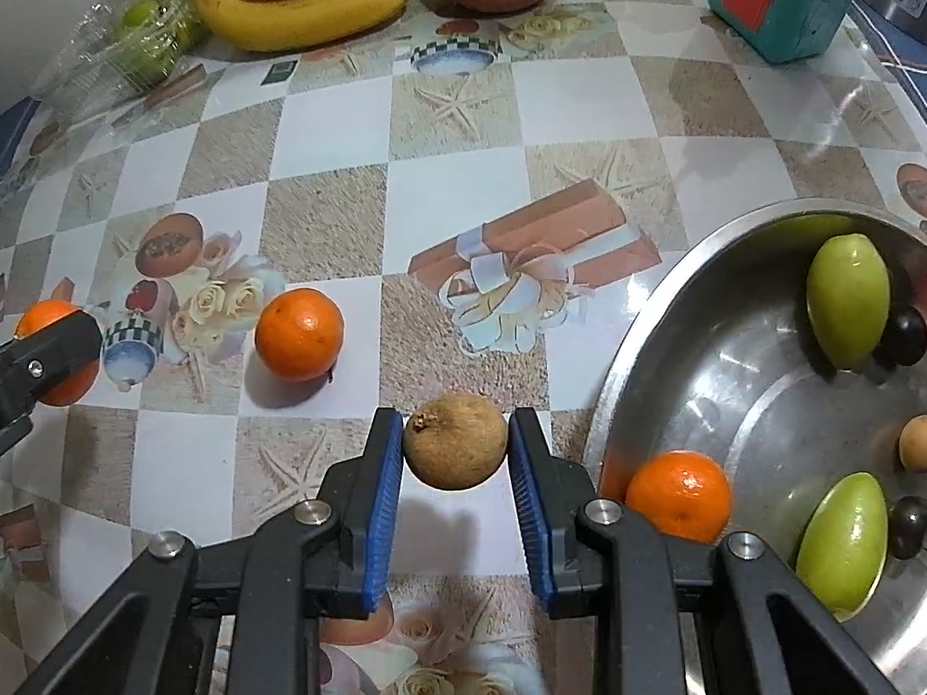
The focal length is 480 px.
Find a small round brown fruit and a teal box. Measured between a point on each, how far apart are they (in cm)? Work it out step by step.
Small round brown fruit: pixel (454, 437), depth ≈ 11.0 cm
Teal box: pixel (785, 5), depth ≈ 17.9 cm
Gap across the image ≈ 26.7 cm
Depth gap = 17.9 - 11.0 = 6.9 cm
Distance = sqrt(gap across the image^2 + depth gap^2) = sqrt(26.7^2 + 6.9^2) = 27.6 cm
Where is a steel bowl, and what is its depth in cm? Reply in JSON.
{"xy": [719, 370], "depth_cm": 16.6}
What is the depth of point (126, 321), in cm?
22.5
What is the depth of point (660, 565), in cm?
6.3
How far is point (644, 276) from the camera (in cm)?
18.6
